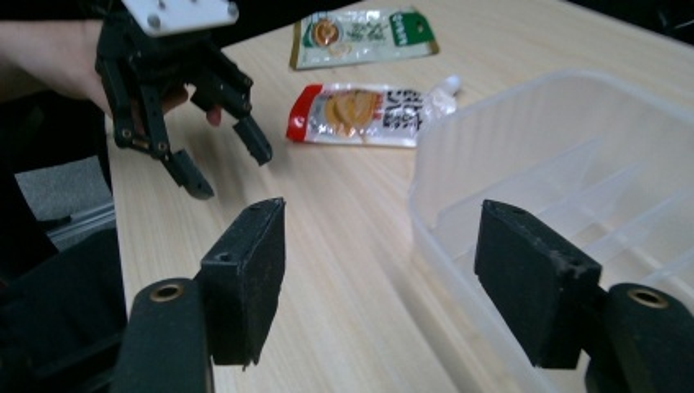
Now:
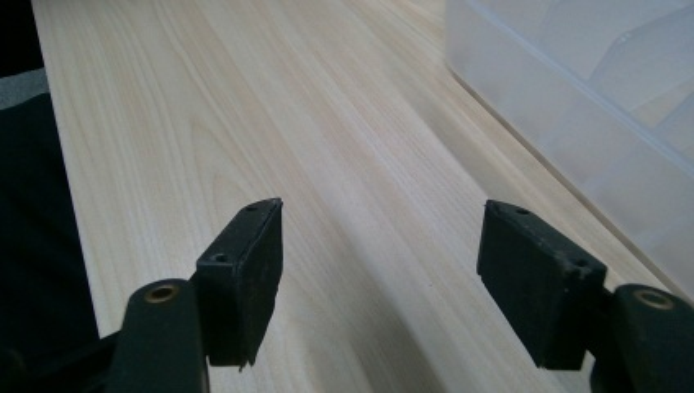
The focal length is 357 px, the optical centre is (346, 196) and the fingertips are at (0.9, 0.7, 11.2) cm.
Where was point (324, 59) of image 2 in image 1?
[326, 233]
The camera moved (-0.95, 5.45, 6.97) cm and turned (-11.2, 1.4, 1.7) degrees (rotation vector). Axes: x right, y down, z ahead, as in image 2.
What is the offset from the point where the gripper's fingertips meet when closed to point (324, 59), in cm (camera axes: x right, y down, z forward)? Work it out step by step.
Match in image 1: (326, 233)
Lens distortion: small
With the camera's turn undone = (326, 233) rotated by (11.2, -1.4, -1.7) degrees = (317, 164)
Disparity in y = 164 - 59 = 105 px
Pixels from centre = 164 - 196 = -32 px
Depth = (focal length × move down - pixels from centre × move ahead) / disparity = (357 × 5.45 - (-32) × 6.97) / 105 = (1945.65 - (-223.04)) / 105 = 2168.69 / 105 = 20.7 cm
Right of the camera = (x - centre x) × depth / focal length = (324 - 346) × 20.7 / 357 = -1.3 cm
Down from the camera = (y - centre y) × depth / focal length = (59 - 196) × 20.7 / 357 = -7.9 cm
Offset = (right, down, depth) - fingertips = (-1.3, -7.9, 20.7) - (0.9, 0.7, 11.2) = (-2.2, -8.6, 9.5) cm
Would the fingertips close on that exact spot? no
